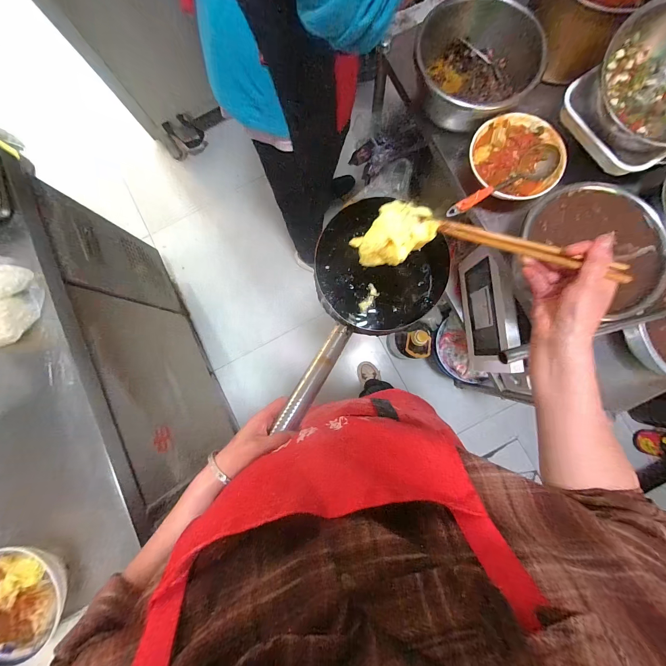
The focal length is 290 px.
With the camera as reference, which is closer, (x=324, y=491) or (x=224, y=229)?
(x=324, y=491)

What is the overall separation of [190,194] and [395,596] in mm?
1853

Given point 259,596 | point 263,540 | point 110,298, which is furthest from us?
point 110,298

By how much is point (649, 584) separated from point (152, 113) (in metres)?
1.865

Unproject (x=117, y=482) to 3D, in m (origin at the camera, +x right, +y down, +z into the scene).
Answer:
(-0.464, 0.322, 0.614)

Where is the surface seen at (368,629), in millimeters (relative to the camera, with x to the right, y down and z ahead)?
(18, 154, 149)

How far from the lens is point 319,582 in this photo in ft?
0.545

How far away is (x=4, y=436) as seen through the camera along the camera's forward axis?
2.130 ft

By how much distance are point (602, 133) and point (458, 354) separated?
730 millimetres

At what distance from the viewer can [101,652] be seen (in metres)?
0.173

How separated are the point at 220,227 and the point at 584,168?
151.2 cm

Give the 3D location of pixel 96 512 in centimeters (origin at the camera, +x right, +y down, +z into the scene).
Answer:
(-50.6, 38.4, 61.2)

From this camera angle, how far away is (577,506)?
0.212 meters

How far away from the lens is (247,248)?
1.541 metres

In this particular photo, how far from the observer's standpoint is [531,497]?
8.35 inches

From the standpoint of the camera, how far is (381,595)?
15.9 cm

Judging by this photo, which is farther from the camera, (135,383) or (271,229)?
(271,229)

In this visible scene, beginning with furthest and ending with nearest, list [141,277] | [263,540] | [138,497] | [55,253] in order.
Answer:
[141,277] → [55,253] → [138,497] → [263,540]

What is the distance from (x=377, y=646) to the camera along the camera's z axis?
14.3cm

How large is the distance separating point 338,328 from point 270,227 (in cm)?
128.2

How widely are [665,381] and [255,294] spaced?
1.444m

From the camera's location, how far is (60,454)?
640 mm

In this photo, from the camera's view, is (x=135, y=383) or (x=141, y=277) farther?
(x=141, y=277)
